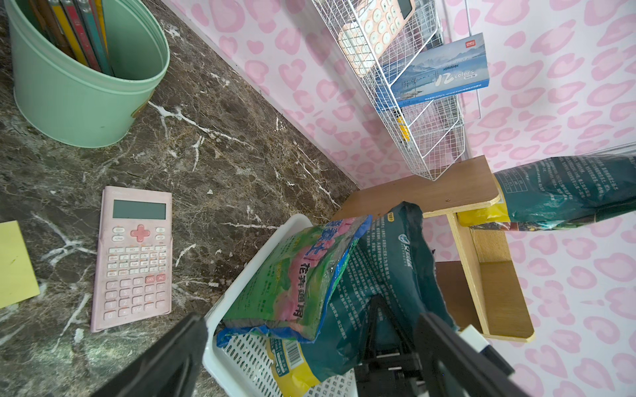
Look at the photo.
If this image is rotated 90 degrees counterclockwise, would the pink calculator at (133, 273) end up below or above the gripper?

below

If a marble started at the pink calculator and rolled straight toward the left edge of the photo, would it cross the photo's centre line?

no

